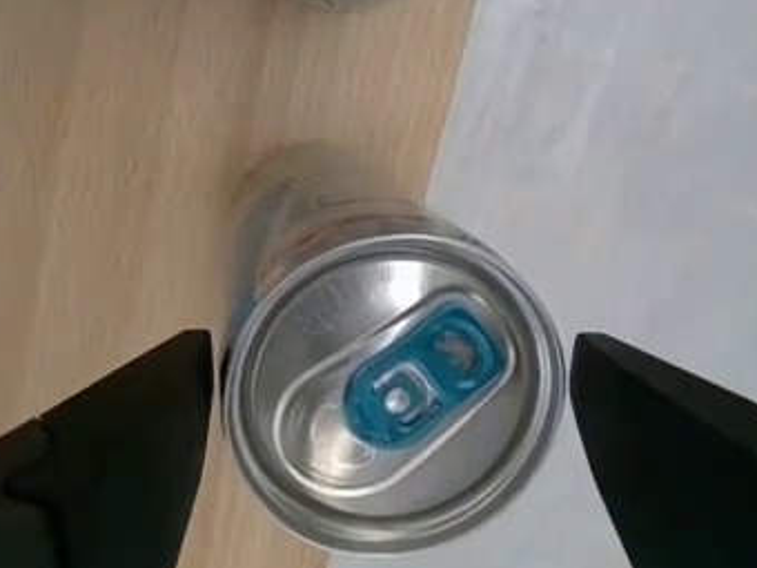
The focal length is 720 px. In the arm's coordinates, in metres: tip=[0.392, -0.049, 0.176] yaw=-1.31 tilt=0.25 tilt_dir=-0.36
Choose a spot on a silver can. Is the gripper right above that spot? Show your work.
Silver can: at (392, 384)
Going straight down, the gripper lands at: (399, 363)
Gap right in the picture ~ -0.001 m
Gap up in the picture ~ -0.002 m
Picture right, in the arm's axes = (cos(yaw), sin(yaw)) = (cos(-1.31), sin(-1.31)) = (0.258, -0.966)
Picture up, in the arm's axes = (-sin(yaw), cos(yaw)) = (0.966, 0.258)
Move = gap right * picture right + gap up * picture up = -0.001 * (0.258, -0.966) + (-0.002) * (0.966, 0.258) = (-0.002, 0.000) m
Goal = tip + move = (0.392, -0.049) + (-0.002, 0.000) = (0.390, -0.049) m
Length of the move = sqrt((-0.002)**2 + 0.000**2) = 0.002 m
Lined up (within 0.02 m)? 0.002 < 0.02, so yes
